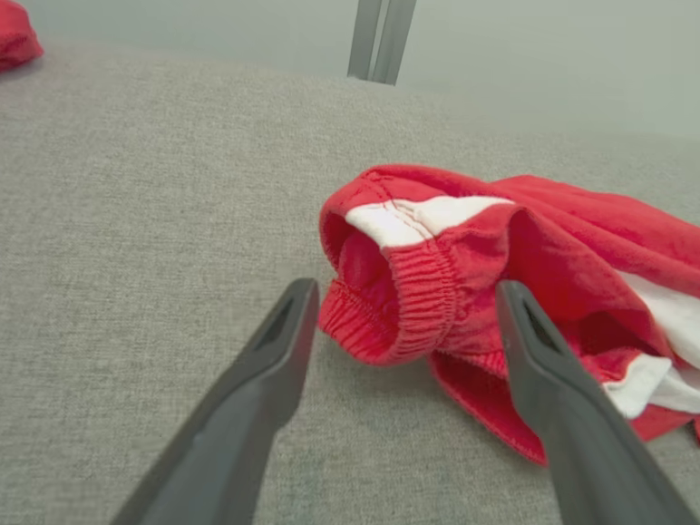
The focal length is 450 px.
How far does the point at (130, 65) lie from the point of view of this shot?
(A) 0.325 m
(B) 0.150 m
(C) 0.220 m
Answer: (A) 0.325 m
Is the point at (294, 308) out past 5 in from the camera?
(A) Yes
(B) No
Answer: (B) No
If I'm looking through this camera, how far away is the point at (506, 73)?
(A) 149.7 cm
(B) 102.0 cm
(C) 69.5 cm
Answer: (C) 69.5 cm
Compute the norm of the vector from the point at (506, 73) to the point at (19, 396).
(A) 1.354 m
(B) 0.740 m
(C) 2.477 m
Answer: (B) 0.740 m
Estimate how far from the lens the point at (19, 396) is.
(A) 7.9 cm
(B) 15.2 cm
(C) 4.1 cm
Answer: (B) 15.2 cm
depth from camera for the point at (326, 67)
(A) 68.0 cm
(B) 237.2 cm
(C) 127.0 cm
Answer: (A) 68.0 cm
